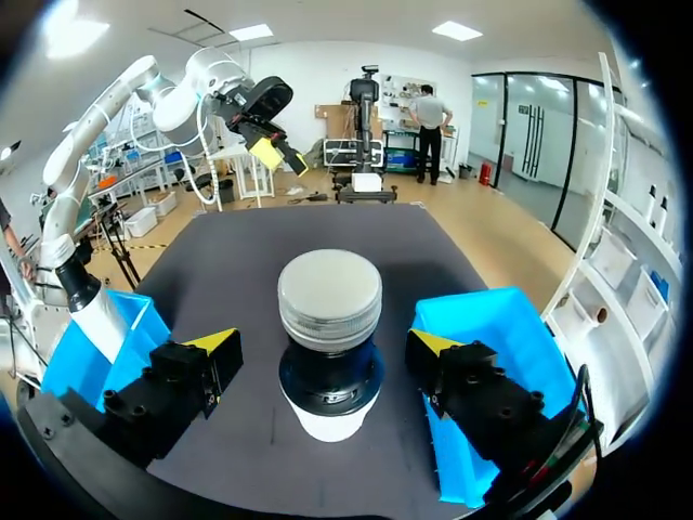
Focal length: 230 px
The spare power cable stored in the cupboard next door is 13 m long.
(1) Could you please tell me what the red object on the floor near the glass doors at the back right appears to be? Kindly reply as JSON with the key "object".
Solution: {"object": "fire extinguisher"}
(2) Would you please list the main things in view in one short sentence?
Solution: In view are a white robot arm, black gripper jaws with yellow tips, a dark table, blue bins, a container with a ridged lid, white shelves and a person in the background.
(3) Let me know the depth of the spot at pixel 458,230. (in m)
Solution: around 2.04 m
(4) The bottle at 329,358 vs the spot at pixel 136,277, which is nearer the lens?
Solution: the bottle at 329,358
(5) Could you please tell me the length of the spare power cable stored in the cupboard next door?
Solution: The spare power cable is 13 m long.
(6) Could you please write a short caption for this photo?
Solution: A gripper's jaws flank a lidded container on a dark table in a bright robotics lab.
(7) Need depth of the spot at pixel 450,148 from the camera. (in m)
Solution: around 3.60 m
